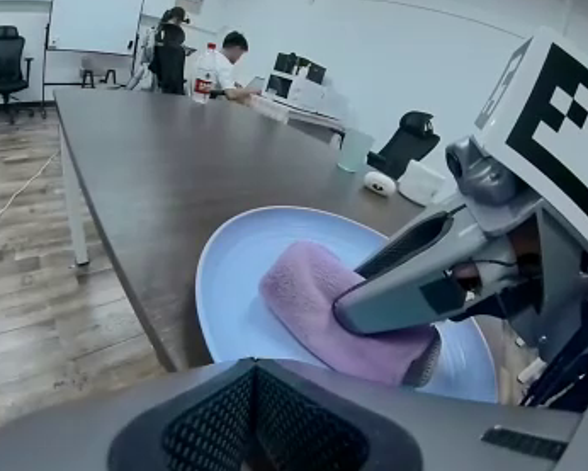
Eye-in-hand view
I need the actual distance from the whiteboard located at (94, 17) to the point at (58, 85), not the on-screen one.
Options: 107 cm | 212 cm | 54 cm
107 cm
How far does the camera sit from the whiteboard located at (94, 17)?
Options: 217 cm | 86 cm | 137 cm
217 cm
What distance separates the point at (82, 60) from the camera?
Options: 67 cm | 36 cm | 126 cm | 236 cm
236 cm
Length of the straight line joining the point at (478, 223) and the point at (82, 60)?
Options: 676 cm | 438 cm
438 cm
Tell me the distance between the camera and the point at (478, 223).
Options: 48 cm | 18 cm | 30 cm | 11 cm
11 cm
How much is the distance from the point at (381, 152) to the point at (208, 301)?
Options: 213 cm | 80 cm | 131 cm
213 cm
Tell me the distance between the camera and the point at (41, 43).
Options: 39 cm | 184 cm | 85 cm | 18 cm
184 cm
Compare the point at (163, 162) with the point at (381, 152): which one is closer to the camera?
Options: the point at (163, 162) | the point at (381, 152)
the point at (163, 162)
